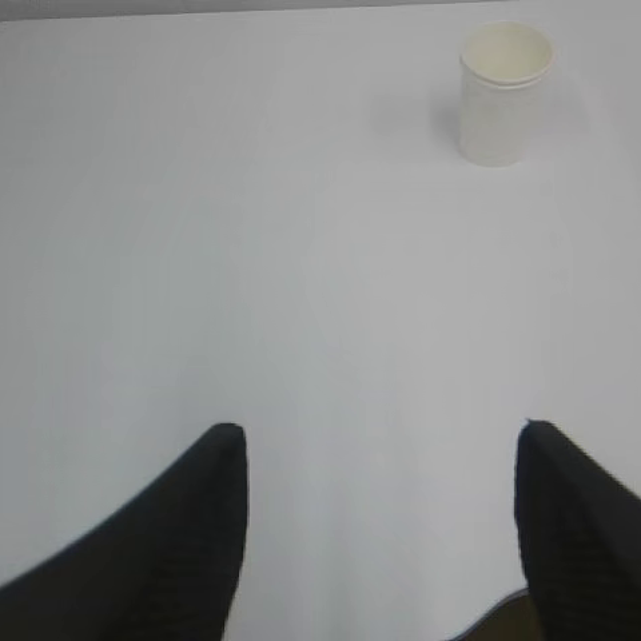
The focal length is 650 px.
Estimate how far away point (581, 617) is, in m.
0.09
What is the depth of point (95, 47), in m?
0.63
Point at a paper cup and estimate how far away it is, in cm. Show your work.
Pixel: (508, 56)
Edge pixels: (462, 93), (539, 94)
Size in pixels = √((539 − 462)² + (94 − 93)²) = 77 px
True size ≈ 5.5 cm
Distance = focal length × true size ÷ size in pixels = 650 × 5.5 ÷ 77 = 46.4 cm
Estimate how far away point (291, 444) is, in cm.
37.9
